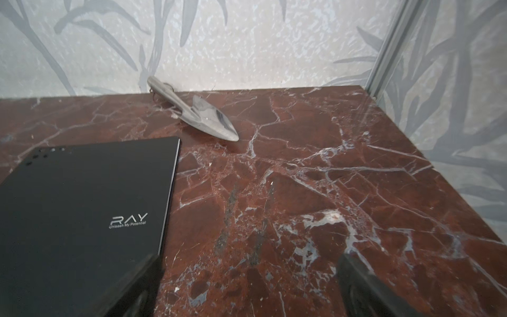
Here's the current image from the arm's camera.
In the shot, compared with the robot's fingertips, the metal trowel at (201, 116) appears higher.
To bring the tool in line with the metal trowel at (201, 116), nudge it left.
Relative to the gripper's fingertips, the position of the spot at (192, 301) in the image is lower.
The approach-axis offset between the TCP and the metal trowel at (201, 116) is 280 mm.
